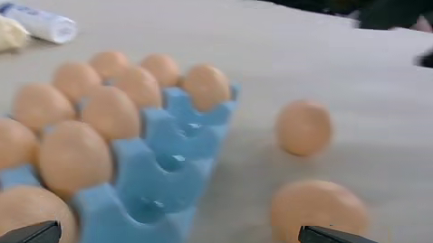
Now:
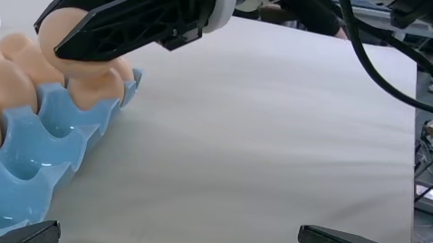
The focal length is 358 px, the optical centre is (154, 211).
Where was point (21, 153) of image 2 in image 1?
[134, 189]
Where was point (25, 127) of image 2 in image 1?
[138, 162]
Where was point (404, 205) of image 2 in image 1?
out of view
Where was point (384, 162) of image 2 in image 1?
out of view
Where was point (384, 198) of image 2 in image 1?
out of view
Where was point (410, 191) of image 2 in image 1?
out of view
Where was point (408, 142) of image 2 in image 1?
out of view
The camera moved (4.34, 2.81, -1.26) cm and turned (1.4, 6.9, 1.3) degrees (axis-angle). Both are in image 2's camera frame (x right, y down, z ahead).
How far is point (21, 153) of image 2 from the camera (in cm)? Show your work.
In image 1: (134, 189)
Lens distortion: small
With the camera's turn undone = (134, 189) rotated by (-1.4, -6.9, -1.3) degrees = (90, 198)
Shift in x = 90 - 21 = 69 px
Pixels from centre = 90 - 154 = -64 px
Depth = (focal length · move right - pixels from centre · move ahead) / shift = (358 · 4.34 - (-64) · (-1.26)) / 69 = (1553.72 - 80.64) / 69 = 1473.08 / 69 = 21.3 cm
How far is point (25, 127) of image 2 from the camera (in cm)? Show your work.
In image 1: (138, 162)
Lens distortion: small
With the camera's turn undone = (138, 162) rotated by (-1.4, -6.9, -1.3) degrees = (93, 171)
Shift in x = 93 - 25 = 68 px
Pixels from centre = 93 - 154 = -61 px
Depth = (focal length · move right - pixels from centre · move ahead) / shift = (358 · 4.34 - (-61) · (-1.26)) / 68 = (1553.72 - 76.86) / 68 = 1476.86 / 68 = 21.7 cm
